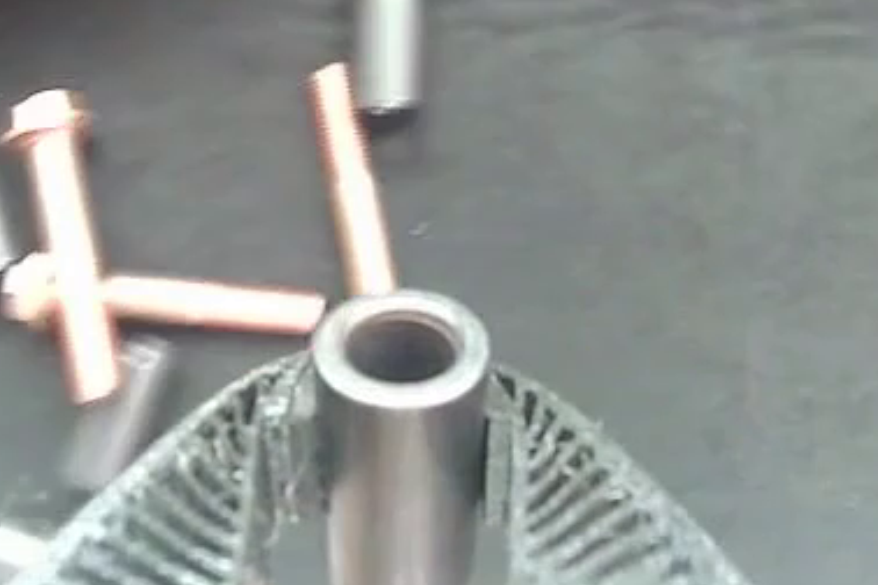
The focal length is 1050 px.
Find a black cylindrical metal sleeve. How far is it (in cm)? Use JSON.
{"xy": [398, 356], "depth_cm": 12.7}
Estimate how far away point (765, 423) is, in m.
0.260
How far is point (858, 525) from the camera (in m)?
0.257
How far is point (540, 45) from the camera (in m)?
0.266
